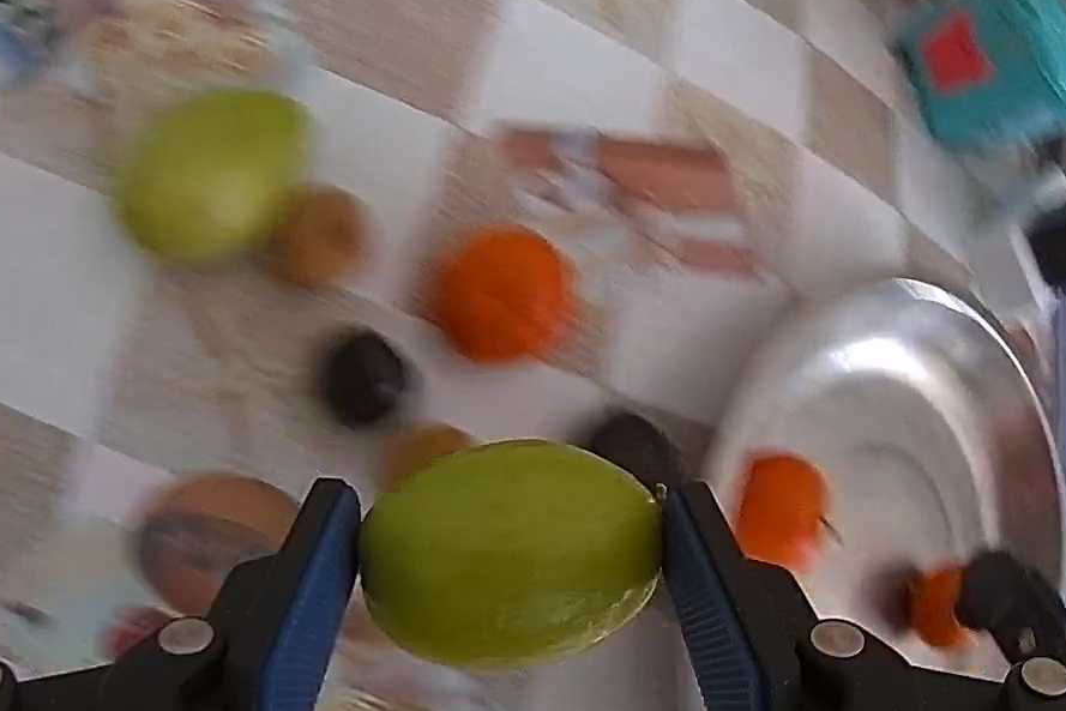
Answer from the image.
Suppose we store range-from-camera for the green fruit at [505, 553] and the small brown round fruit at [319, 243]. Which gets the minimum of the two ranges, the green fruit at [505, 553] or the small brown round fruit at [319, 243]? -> the green fruit
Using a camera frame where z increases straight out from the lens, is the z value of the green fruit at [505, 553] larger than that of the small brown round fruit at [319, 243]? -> no
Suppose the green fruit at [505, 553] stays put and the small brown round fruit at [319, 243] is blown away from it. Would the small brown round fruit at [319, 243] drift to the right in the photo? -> no
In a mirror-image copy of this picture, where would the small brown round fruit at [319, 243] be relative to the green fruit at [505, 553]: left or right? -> right
